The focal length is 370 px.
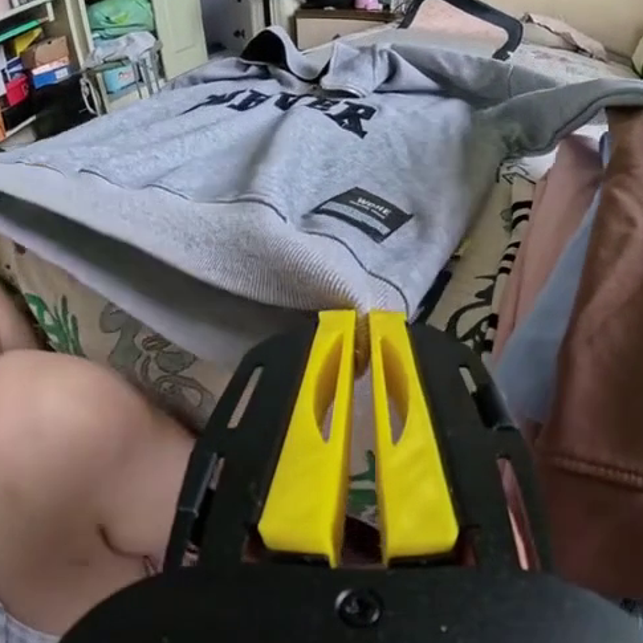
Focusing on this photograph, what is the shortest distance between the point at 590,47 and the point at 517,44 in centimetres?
45.9

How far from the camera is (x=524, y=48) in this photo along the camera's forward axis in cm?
130.3

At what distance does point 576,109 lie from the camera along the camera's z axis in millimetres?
294

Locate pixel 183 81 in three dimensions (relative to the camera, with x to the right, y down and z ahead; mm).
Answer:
(-315, -518, 690)

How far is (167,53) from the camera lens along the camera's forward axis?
2.253 metres

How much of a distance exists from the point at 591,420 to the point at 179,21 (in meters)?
3.308

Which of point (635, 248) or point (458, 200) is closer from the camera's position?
point (635, 248)

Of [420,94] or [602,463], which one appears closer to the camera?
[602,463]

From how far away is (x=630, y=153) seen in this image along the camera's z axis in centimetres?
19.3

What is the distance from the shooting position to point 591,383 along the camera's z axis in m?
0.155

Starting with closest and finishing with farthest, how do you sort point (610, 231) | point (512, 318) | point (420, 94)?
point (610, 231)
point (512, 318)
point (420, 94)

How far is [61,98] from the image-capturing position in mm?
1806

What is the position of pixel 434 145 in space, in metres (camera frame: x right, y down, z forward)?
(0.136, -0.221, 0.417)

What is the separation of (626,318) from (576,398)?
0.053 metres

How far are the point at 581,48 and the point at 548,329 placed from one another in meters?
2.159

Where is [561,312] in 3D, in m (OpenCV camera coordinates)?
(0.150, -0.006, 0.202)

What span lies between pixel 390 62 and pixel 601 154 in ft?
1.351

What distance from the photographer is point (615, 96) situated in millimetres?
227

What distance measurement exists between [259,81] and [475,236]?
1.929 ft

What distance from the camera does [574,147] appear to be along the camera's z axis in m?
0.337

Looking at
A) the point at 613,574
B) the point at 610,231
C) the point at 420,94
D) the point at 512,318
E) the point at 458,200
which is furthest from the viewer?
the point at 420,94

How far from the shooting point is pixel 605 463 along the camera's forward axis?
5.35 inches

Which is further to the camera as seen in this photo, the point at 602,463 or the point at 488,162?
the point at 488,162
